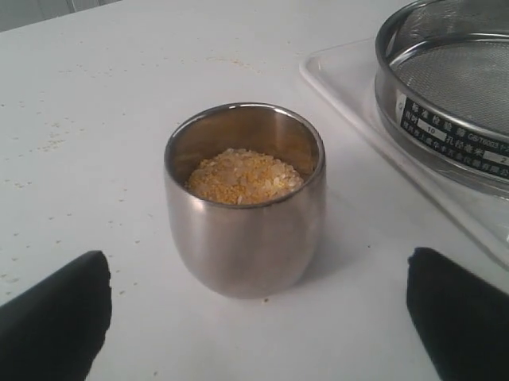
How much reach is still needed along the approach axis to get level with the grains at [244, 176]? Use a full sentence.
Projected onto the approach axis, the distance from the fingertips to the grains at [244, 176] comes to 7.6 cm.

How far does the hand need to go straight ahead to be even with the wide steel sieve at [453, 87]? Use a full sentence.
Ignoring sideways offset, the wide steel sieve at [453, 87] is ahead of the fingertips along the approach axis by 22.1 cm.

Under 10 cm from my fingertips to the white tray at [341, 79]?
no

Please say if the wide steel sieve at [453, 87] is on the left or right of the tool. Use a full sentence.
The wide steel sieve at [453, 87] lies to the gripper's right.

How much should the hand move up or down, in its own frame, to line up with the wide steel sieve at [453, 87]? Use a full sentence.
The TCP, moving up or down in gripper coordinates to center on the wide steel sieve at [453, 87], needs to go 2.5 cm up.

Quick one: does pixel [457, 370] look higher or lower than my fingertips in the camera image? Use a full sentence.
In the camera image, pixel [457, 370] appears lower than the fingertips.

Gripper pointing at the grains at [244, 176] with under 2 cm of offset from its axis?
yes

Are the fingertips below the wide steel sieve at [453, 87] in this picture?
Yes.

